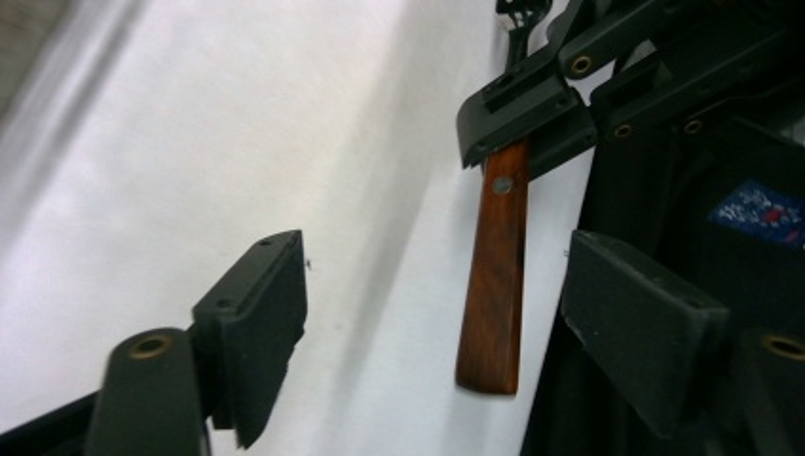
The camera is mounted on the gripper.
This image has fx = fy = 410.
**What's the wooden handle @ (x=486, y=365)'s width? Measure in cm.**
It measures about 1.4 cm.

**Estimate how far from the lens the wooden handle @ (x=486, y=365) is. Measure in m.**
Depth: 0.107 m.

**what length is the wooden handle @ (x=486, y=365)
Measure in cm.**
Best guess, 7.5 cm.

